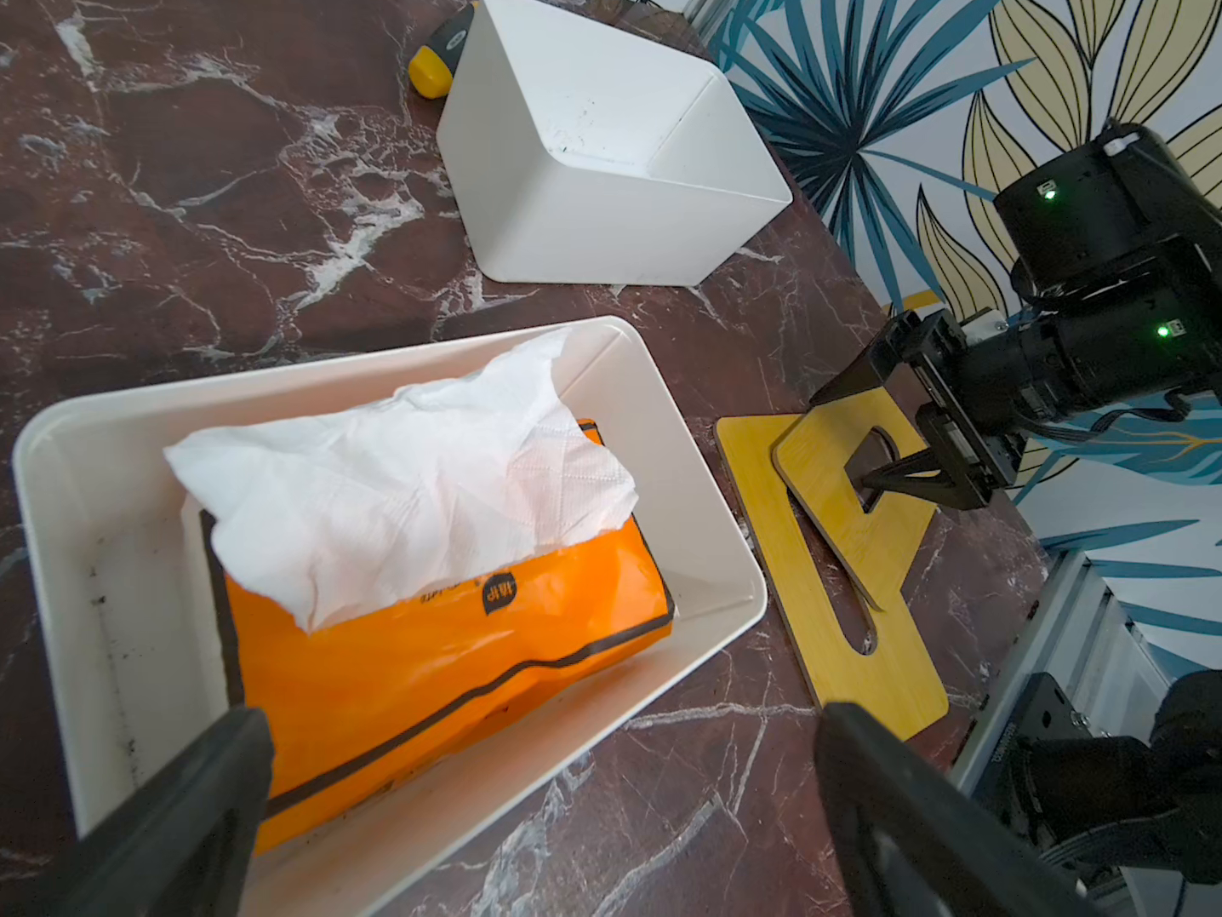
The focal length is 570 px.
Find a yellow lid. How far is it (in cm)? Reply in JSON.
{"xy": [426, 71], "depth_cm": 38.8}
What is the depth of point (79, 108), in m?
0.278
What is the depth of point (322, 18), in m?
0.393
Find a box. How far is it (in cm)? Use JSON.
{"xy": [579, 123], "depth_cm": 43.8}
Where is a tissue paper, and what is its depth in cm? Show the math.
Location: (375, 503)
Edge pixels: (377, 402), (438, 588)
Apparent size = sqrt((438 - 377)^2 + (588 - 402)^2) = 196 px
Physical size: about 5.5 cm
Distance = focal length * physical size / apparent size = 570 * 5.5 / 196 = 16.0 cm
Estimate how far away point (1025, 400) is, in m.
0.333
